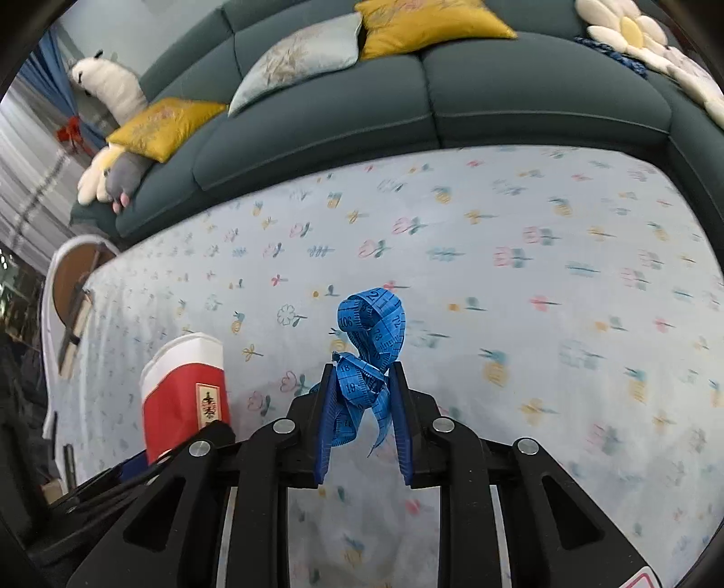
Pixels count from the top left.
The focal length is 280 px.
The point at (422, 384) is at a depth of 15.1 cm.
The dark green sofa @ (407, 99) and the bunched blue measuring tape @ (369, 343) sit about 58.8 cm from each other.
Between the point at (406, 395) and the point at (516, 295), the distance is 10.6 cm.
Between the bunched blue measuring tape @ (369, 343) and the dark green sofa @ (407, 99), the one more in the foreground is the bunched blue measuring tape.
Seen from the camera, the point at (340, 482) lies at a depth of 13.9 cm.
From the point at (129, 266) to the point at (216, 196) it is 44.3 cm.
